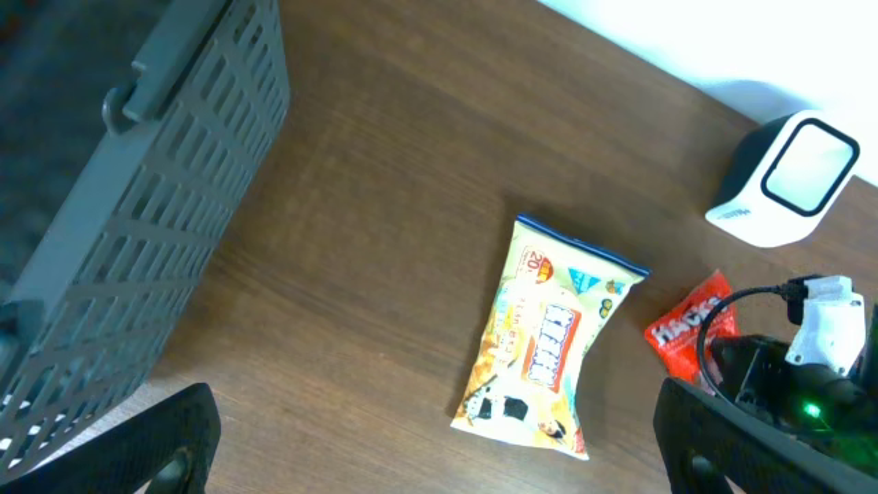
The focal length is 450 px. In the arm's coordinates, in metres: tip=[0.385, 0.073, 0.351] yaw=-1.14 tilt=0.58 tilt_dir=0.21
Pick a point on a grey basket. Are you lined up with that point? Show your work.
Grey basket: pixel (104, 279)
Where the gripper would land: (389, 320)
Offset right in the image ≈ -0.157 m
Offset up in the image ≈ 0.032 m
Image right, in the arm's axes = (cos(yaw), sin(yaw)) = (cos(-1.14), sin(-1.14)) = (0.418, -0.909)
Image up, in the arm's axes = (-sin(yaw), cos(yaw)) = (0.909, 0.418)
Move = offset right × image right + offset up × image up = -0.157 × (0.418, -0.909) + 0.032 × (0.909, 0.418) = (-0.037, 0.156) m
Target = tip + move = (0.385, 0.073) + (-0.037, 0.156) = (0.348, 0.229) m
Distance to move = √((-0.037)² + 0.156²) = 0.160 m
Lined up (within 0.02 m)? 0.160 ≥ 0.02, so no
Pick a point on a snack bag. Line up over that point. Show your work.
Snack bag: pixel (568, 281)
Where the gripper would land: (389, 320)
Offset right in the image ≈ 0.171 m
Offset up in the image ≈ 0.040 m
Image right, in the arm's axes = (cos(yaw), sin(yaw)) = (cos(-1.14), sin(-1.14)) = (0.418, -0.909)
Image up, in the arm's axes = (-sin(yaw), cos(yaw)) = (0.909, 0.418)
Move = offset right × image right + offset up × image up = 0.171 × (0.418, -0.909) + 0.040 × (0.909, 0.418) = (0.108, -0.139) m
Target = tip + move = (0.385, 0.073) + (0.108, -0.139) = (0.493, -0.066) m
Distance to move = √(0.108² + (-0.139)²) = 0.176 m
Already lined up (within 0.02 m)? 0.176 ≥ 0.02, so no
